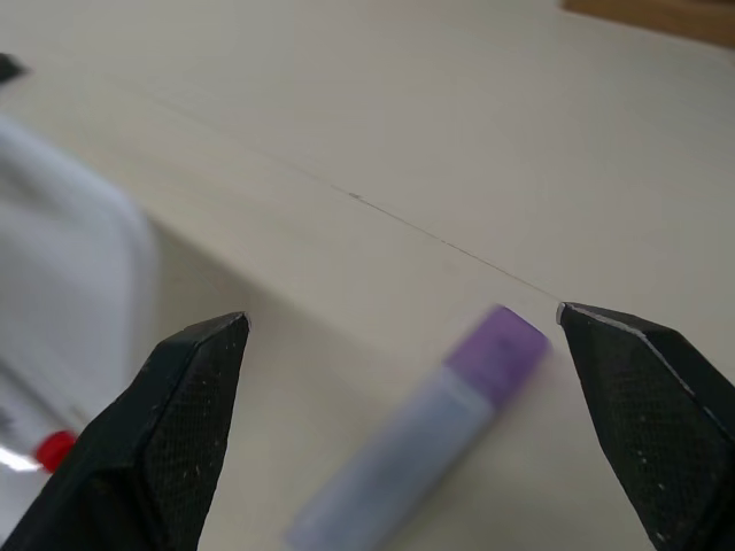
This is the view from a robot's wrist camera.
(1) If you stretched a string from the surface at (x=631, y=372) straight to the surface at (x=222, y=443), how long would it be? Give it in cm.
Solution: 7.2 cm
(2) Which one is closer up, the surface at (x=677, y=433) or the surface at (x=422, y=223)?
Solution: the surface at (x=677, y=433)
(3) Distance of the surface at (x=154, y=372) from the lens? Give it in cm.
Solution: 6.9 cm
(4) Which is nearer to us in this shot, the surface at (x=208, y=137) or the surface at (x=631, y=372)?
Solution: the surface at (x=631, y=372)
